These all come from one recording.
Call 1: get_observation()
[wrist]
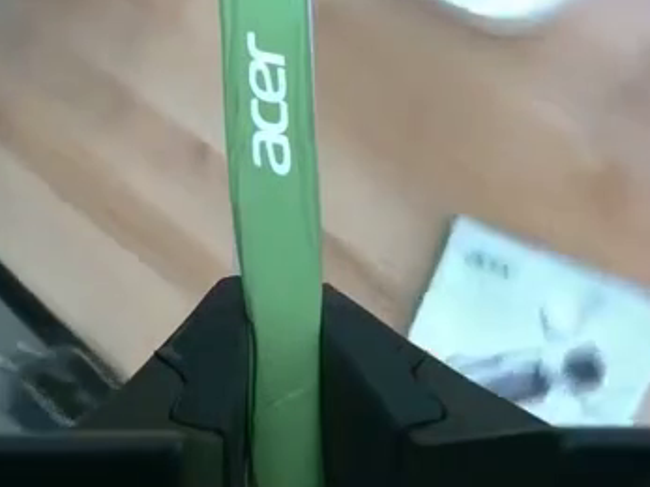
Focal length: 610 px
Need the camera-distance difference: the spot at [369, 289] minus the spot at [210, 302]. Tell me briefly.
It's 18.8 cm deeper.

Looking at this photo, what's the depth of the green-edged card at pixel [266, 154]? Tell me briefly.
Maybe 8.8 cm.

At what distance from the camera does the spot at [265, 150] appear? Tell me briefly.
Depth: 8.8 cm.

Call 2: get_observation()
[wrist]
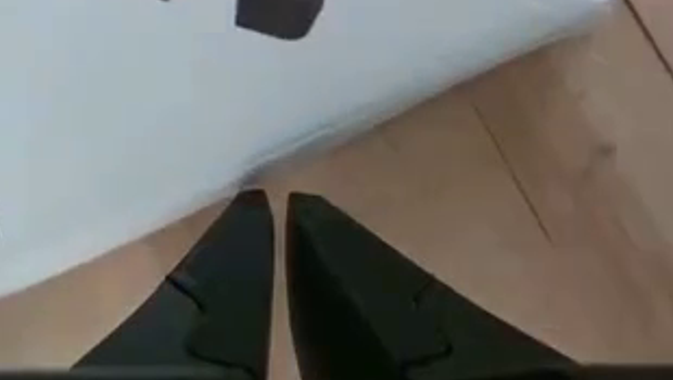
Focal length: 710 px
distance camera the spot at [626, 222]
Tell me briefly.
It's 10.0 cm away.

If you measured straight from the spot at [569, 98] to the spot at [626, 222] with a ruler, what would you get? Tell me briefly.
My estimate is 1.8 cm.

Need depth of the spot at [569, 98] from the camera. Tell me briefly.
I'd estimate 9.9 cm.

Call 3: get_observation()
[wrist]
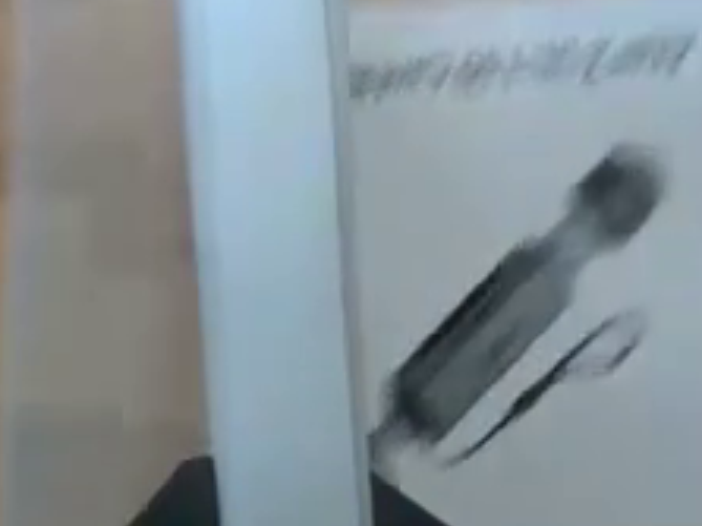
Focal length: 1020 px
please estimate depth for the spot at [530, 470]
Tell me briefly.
Close to 19.1 cm.

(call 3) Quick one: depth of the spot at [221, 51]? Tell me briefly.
That's 8.3 cm.

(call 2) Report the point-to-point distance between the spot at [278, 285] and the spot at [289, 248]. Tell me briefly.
It comes to 1.8 cm.

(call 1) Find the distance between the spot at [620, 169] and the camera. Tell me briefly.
The spot at [620, 169] sits about 24.9 cm away.

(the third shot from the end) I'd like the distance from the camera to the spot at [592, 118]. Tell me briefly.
It's about 24.9 cm away.

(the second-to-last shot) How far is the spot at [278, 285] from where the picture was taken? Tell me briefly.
11.8 cm, roughly.

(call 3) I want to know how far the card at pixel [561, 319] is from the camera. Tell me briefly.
It's 19.4 cm away.

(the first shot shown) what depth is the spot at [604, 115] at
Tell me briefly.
Around 24.8 cm.

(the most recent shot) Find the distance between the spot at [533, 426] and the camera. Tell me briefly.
That's 19.2 cm.

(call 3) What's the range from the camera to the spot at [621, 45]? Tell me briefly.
The depth is 19.9 cm.

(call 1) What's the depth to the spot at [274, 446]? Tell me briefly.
About 8.5 cm from the camera.

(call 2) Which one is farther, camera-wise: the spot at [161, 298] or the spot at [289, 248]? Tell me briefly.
The spot at [289, 248], it's more distant.

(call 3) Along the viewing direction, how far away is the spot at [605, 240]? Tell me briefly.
The spot at [605, 240] sits about 19.5 cm away.

